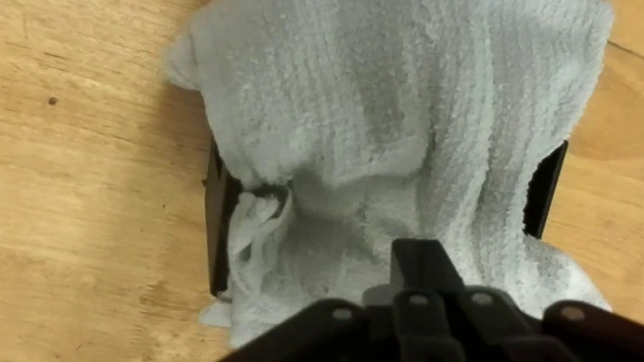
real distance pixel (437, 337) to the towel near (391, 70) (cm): 10.3
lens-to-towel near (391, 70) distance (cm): 18.3
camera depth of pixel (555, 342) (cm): 10.2
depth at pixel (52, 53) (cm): 29.4
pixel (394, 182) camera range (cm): 19.4
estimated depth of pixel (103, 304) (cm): 33.7
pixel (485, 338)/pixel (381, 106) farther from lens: pixel (381, 106)
